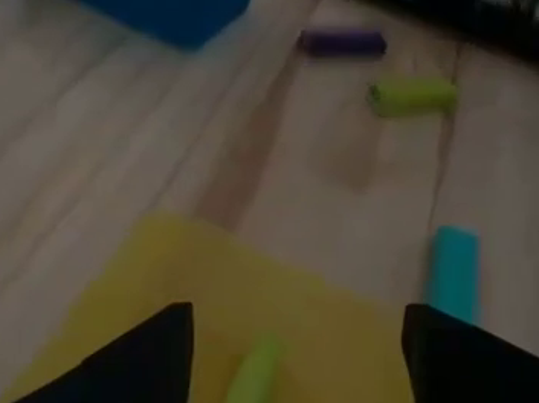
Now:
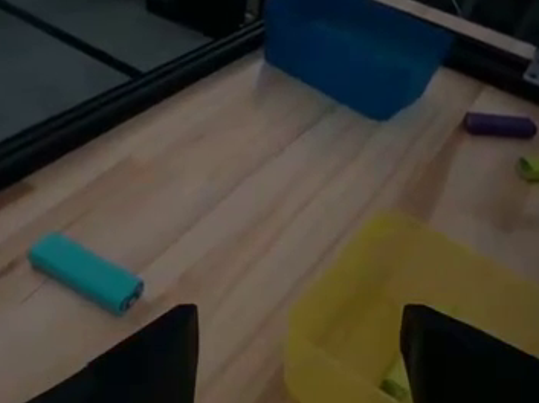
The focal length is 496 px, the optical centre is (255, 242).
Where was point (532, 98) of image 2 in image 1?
[380, 4]
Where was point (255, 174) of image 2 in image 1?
[2, 155]
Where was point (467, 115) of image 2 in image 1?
[304, 33]
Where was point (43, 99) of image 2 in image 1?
out of view
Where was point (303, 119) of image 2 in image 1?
[81, 59]
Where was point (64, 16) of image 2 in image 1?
out of view
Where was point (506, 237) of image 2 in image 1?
[356, 197]
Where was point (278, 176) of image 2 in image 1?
[39, 152]
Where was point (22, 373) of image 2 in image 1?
out of view
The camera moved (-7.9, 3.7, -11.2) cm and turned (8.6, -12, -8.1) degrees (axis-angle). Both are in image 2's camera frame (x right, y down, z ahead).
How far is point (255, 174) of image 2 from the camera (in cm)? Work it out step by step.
In image 1: (2, 155)
Lens distortion: small
With the camera's turn undone = (2, 155) rotated by (-8.6, 12, 8.1) degrees = (133, 209)
Disparity in x = 133 - 255 = -122 px
Pixels from centre = 133 - 255 = -122 px
Depth = (focal length · move right - pixels from centre · move ahead) / disparity = (496 · (-7.9) - (-122) · (-11.2)) / (-122) = (-3918.4 - 1366.4) / (-122) = -5284.8 / (-122) = 43.3 cm
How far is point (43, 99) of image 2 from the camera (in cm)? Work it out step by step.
In image 1: out of view, so can't triangulate
Estimated depth ≈ 188.1 cm
